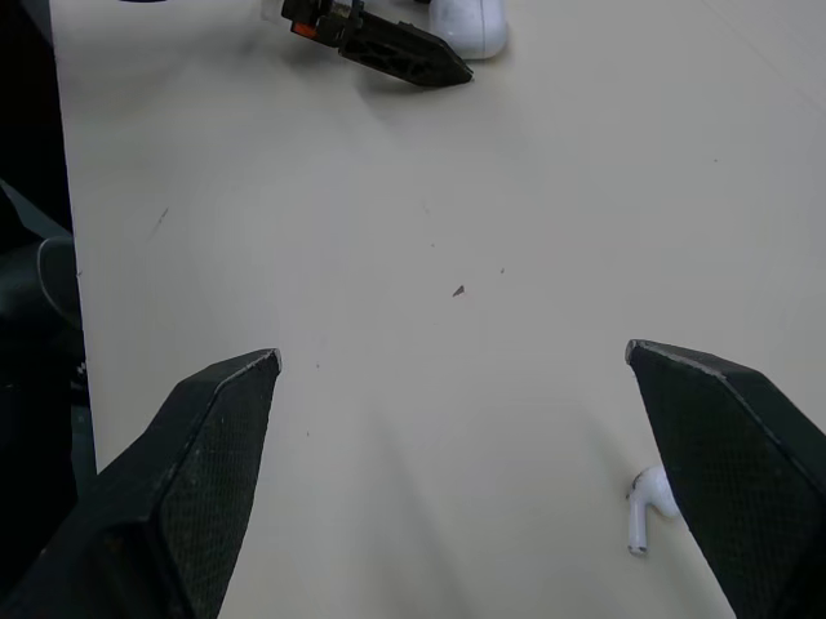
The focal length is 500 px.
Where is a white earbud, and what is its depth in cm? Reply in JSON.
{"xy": [471, 26], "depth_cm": 27.6}
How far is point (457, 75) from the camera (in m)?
0.27
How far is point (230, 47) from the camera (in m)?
0.30
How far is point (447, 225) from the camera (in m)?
0.23
